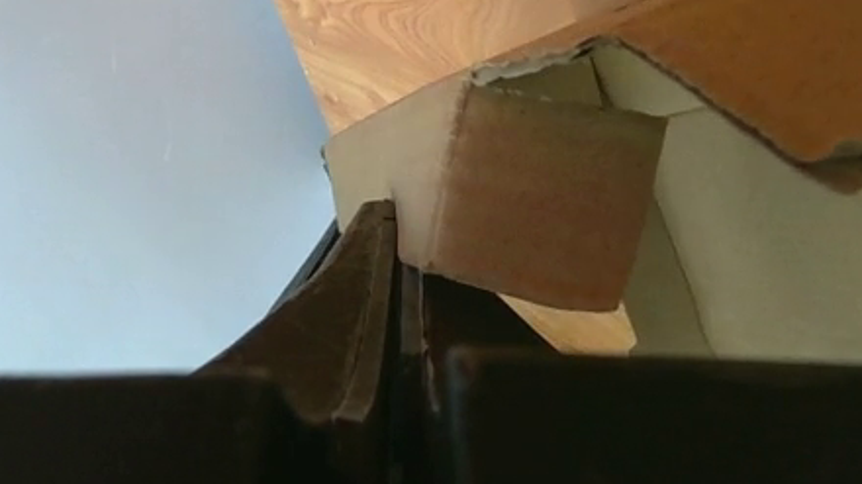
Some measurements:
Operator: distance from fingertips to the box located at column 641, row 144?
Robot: roughly 6.4 centimeters
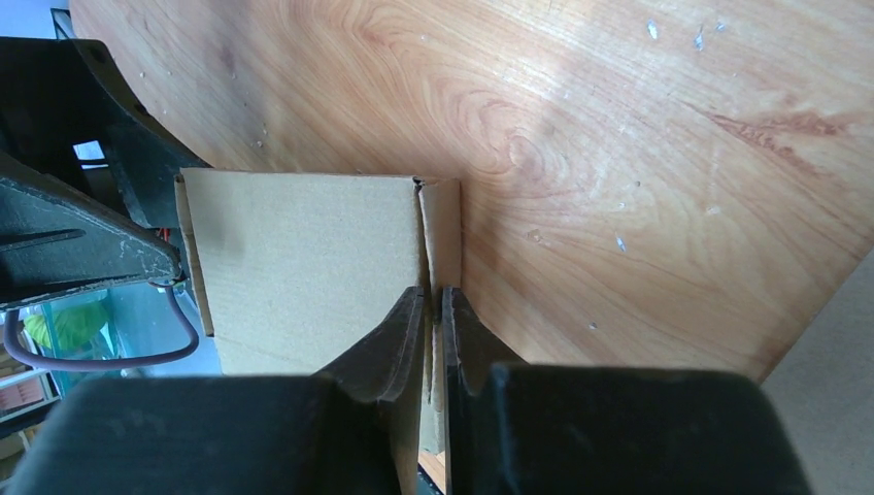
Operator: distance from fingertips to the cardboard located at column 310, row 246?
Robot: roughly 4.7 centimeters
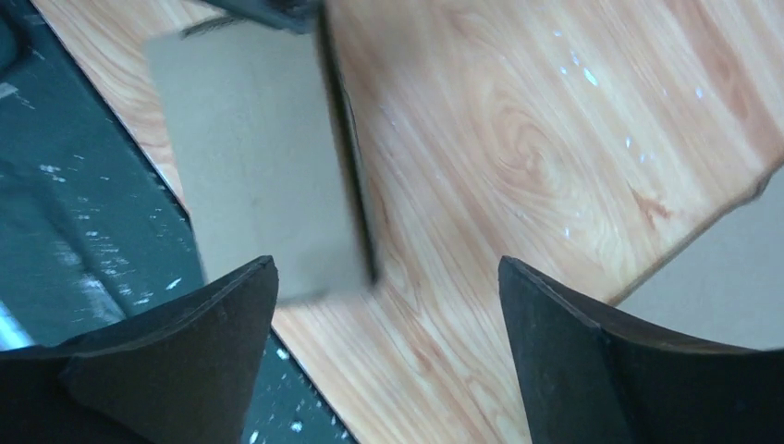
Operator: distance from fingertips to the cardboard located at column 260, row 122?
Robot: roughly 8.4 centimeters
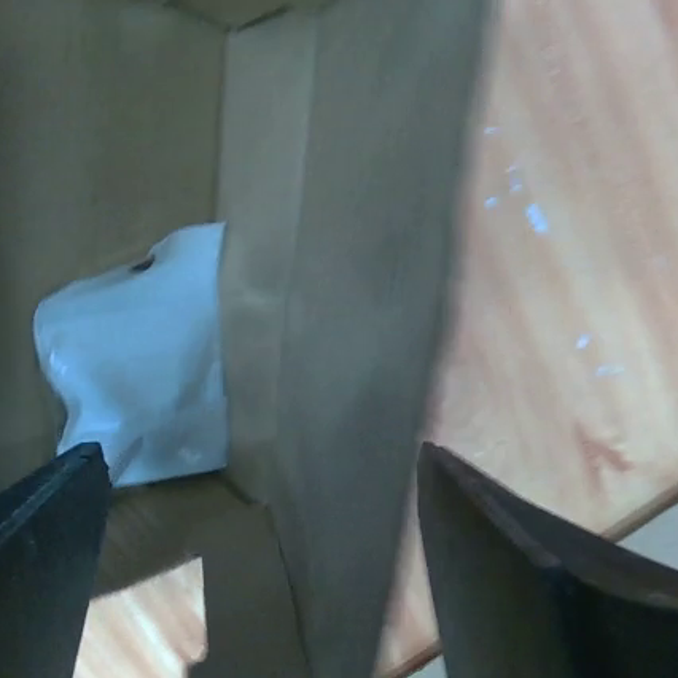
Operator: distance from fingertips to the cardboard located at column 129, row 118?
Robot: roughly 9.0 centimeters
